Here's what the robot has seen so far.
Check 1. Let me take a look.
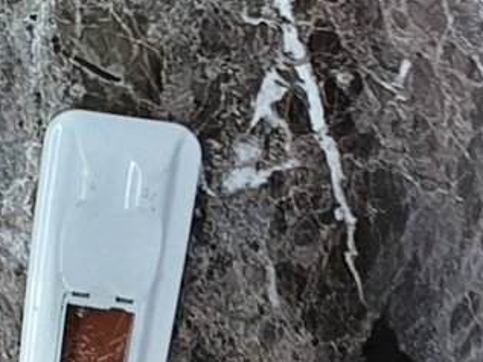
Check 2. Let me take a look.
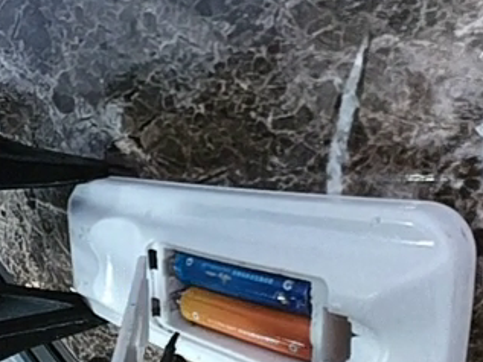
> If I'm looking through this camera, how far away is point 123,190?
approx. 5.8 inches
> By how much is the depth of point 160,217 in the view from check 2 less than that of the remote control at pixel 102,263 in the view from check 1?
0.8 inches
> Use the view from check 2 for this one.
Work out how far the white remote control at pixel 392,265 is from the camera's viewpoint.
approx. 3.7 inches
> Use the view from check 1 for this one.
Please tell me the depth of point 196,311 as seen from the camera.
approx. 7.2 inches
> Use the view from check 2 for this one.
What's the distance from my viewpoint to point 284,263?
approx. 4.3 inches
